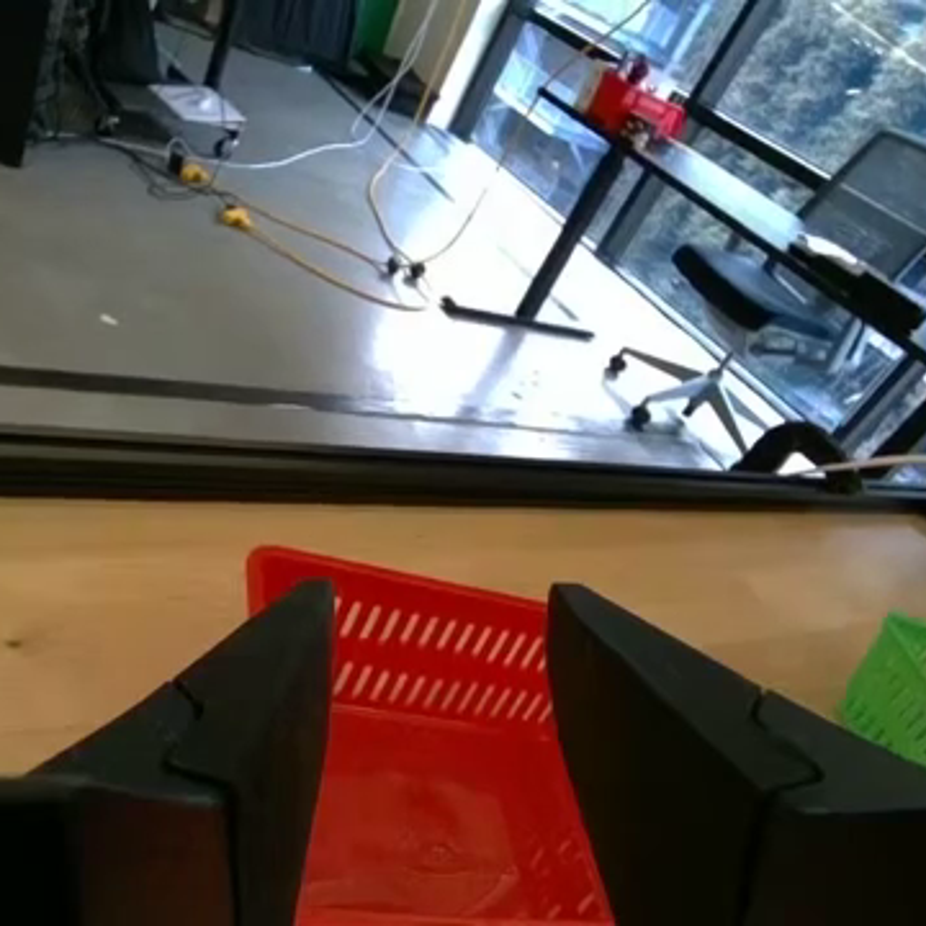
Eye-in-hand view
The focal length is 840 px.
The red basket @ 446,821 is positioned to the gripper's right.
For the arm to point straight at the green basket @ 898,708, its up/down shift in the gripper's own frame is 18 cm down.
In the left-right direction, the green basket @ 898,708 is displaced from the claw by 24 cm to the right.
Per the wrist feed, pointing the jaws at the red basket @ 446,821 needs a move down.
